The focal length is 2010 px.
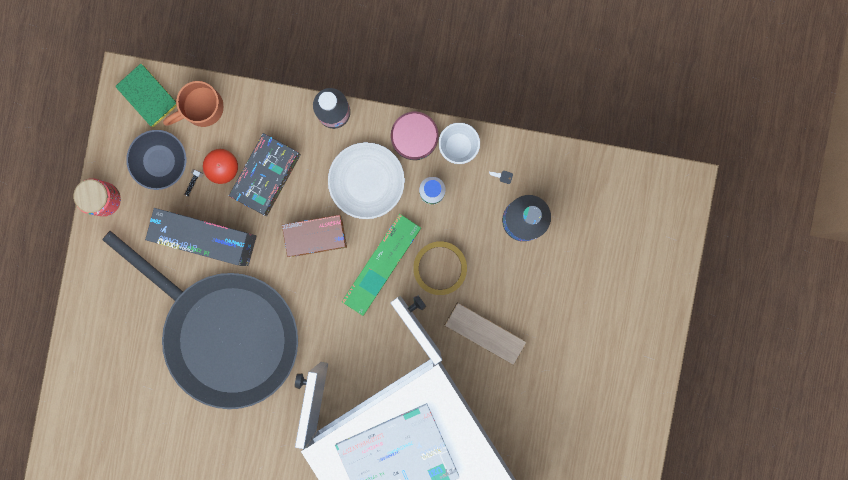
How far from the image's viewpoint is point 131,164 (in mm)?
3556

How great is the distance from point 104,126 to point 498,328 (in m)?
0.790

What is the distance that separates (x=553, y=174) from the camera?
3582mm

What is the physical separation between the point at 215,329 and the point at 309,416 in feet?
1.448

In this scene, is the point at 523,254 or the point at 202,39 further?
the point at 202,39

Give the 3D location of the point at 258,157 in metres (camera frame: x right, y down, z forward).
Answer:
(-0.289, -0.144, 3.506)

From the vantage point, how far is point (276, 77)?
14.449 ft

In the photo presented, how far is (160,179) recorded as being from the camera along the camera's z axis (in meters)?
3.573

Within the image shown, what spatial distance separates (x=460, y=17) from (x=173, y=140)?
104.4 centimetres

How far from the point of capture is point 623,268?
11.741ft

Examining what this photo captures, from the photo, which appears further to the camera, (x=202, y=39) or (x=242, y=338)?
(x=202, y=39)

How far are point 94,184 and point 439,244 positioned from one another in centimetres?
60.8

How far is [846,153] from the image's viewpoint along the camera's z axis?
163.77 inches

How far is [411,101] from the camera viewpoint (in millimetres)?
4403

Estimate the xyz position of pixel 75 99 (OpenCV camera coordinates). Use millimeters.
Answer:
(-765, -308, 4403)

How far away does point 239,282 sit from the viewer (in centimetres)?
355.5
